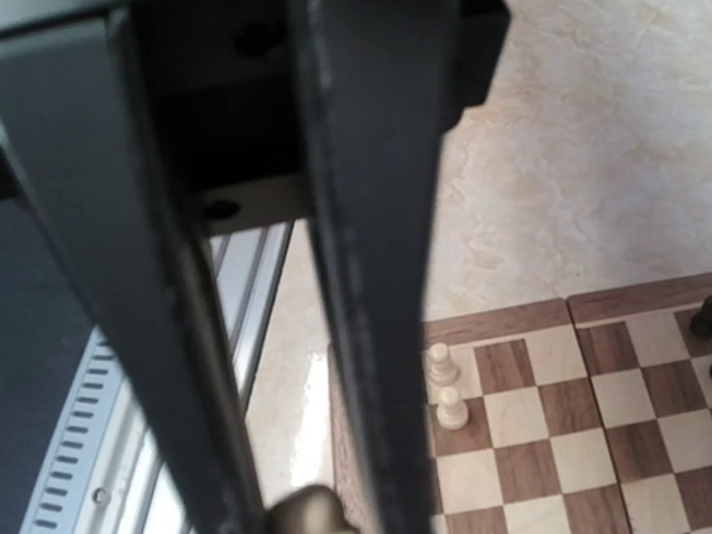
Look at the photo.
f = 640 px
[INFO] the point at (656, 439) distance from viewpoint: 30.8cm
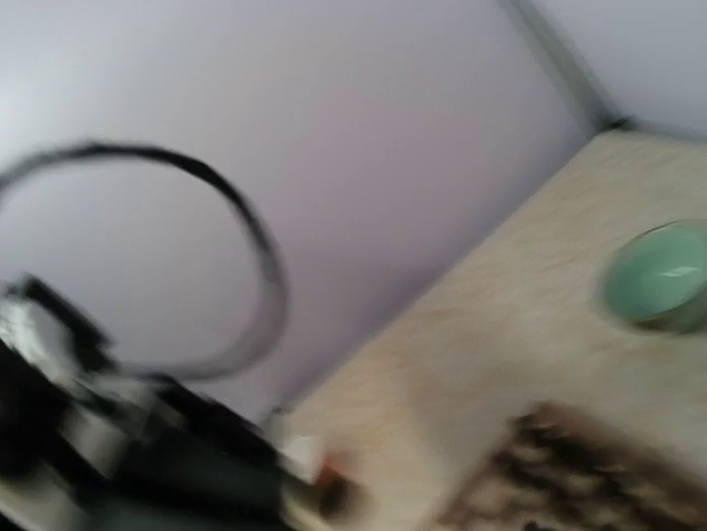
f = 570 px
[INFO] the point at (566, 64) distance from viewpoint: 87.6cm
